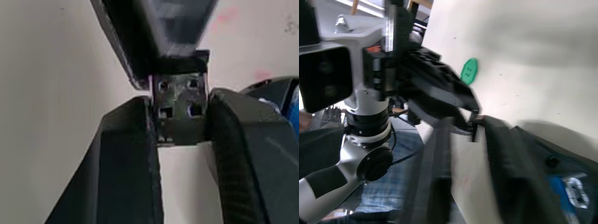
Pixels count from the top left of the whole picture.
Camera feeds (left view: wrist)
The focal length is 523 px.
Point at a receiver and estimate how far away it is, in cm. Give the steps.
Pixel: (182, 103)
Edge pixels: (179, 74), (179, 145)
Size in pixels = 145 − 74 = 71 px
True size ≈ 1.3 cm
Depth = focal length × true size / size in pixels = 523 × 1.3 / 71 = 9.6 cm
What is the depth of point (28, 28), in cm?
26.9
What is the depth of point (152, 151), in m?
0.079
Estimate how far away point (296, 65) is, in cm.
21.6
